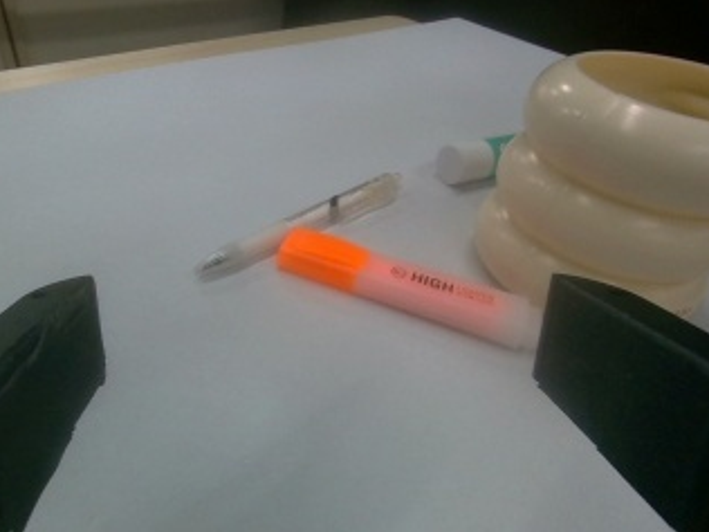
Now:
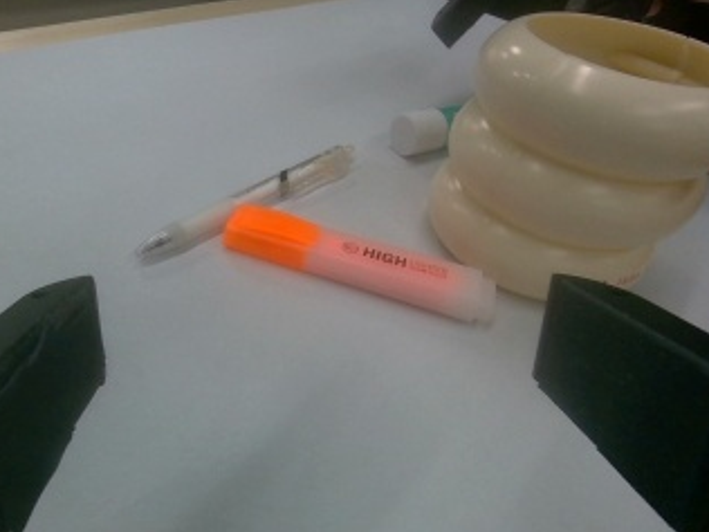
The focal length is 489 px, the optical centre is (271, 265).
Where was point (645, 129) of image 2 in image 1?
[696, 166]
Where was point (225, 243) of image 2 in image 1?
[278, 264]
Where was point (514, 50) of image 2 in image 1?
[564, 88]
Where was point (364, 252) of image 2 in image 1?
[412, 277]
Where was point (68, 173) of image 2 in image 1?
[133, 194]
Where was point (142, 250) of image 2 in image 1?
[201, 267]
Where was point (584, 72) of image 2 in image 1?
[634, 111]
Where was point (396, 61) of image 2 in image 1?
[442, 92]
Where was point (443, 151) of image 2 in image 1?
[489, 181]
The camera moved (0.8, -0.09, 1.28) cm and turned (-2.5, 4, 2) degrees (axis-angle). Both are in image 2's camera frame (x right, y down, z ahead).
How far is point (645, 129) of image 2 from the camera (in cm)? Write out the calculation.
Match in image 1: (696, 166)
Lens distortion: small
Without the rotation = (696, 166) rotated by (2.5, -4, -2) degrees = (639, 136)
Parallax in y = 136 − 129 = 7 px, too small to triangulate
Depth ≈ 15.9 cm
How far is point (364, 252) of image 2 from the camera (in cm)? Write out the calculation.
Match in image 1: (412, 277)
Lens distortion: small
Without the rotation = (412, 277) rotated by (2.5, -4, -2) degrees = (376, 251)
Parallax in x = 376 − 364 = 12 px
Pixels from centre = 376 − 271 = 105 px
Depth = (focal length × move right − pixels from centre × move ahead) / parallax = (489 × 0.8 − 105 × 1.28) / 12 = (391.2 − 134.4) / 12 = 256.8 / 12 = 21.4 cm
